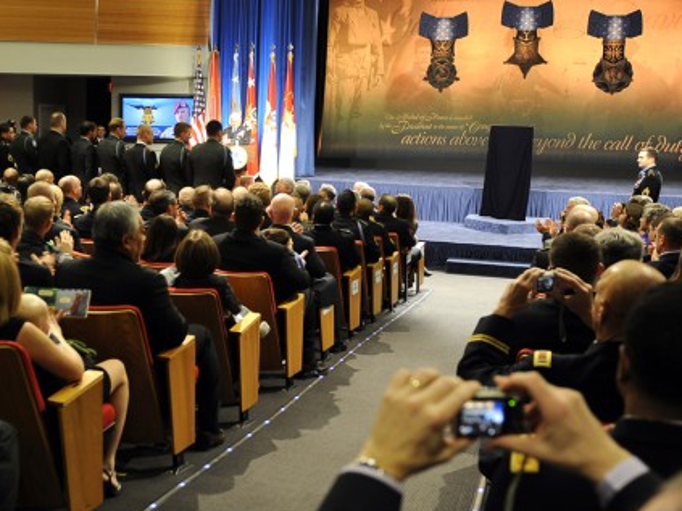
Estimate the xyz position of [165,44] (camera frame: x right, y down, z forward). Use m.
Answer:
(-2.68, -3.22, 14.27)

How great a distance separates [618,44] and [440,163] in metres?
3.16

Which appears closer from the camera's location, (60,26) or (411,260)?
(411,260)

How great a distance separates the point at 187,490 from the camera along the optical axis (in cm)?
420

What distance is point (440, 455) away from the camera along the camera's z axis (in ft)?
3.70

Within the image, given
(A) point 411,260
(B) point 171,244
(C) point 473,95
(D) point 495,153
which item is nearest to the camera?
(B) point 171,244

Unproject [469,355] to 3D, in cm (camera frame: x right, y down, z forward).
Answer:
(39, 31, 289)

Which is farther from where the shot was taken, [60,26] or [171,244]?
[60,26]

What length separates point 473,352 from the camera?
2.89m

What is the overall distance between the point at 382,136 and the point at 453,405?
48.1 ft

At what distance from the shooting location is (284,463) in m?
4.66

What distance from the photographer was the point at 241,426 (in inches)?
204

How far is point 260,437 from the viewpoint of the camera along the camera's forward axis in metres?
5.02

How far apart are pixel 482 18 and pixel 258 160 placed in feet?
13.4

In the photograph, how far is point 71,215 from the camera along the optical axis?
283 inches

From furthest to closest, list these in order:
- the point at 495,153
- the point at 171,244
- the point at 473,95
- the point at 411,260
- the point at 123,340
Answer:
1. the point at 473,95
2. the point at 495,153
3. the point at 411,260
4. the point at 171,244
5. the point at 123,340

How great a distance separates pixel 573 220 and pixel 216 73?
947 cm

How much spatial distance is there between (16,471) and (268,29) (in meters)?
12.6

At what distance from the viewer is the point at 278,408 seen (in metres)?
5.58

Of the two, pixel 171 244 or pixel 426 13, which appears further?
pixel 426 13

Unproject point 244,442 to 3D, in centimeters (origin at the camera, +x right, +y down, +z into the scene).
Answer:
(-51, 99, 492)

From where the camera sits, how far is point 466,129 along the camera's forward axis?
1514 cm

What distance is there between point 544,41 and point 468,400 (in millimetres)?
14098
